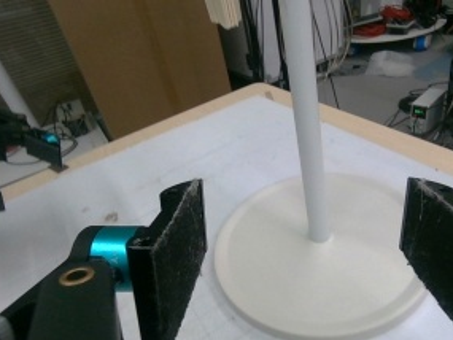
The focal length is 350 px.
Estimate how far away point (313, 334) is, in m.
0.26
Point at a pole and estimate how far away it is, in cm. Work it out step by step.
Position in the image: (305, 119)
Endpoints: (294, 122), (320, 119)
Size in pixels = √((320 − 294)² + (122 − 119)²) = 26 px
Physical size ≈ 1.9 cm
Distance = focal length × physical size ÷ size in pixels = 350 × 1.9 ÷ 26 = 25.6 cm
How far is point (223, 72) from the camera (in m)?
2.01
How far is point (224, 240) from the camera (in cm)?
35.1
